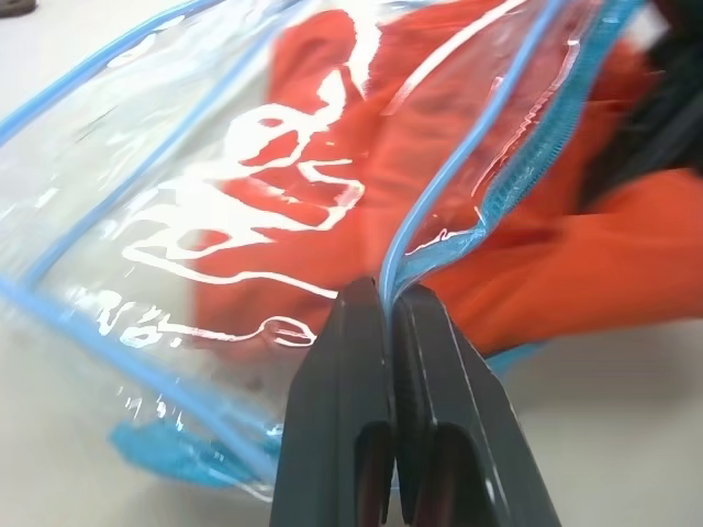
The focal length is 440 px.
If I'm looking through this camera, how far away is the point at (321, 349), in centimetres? Approx. 6.8 centimetres
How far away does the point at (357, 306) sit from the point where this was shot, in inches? Approx. 3.0 inches
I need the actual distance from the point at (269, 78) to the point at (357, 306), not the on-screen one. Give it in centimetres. Approx. 16.3 centimetres
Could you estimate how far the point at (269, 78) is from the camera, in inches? Approx. 7.9 inches
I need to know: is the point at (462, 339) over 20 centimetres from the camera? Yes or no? No
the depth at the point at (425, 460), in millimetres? Approx. 60 millimetres
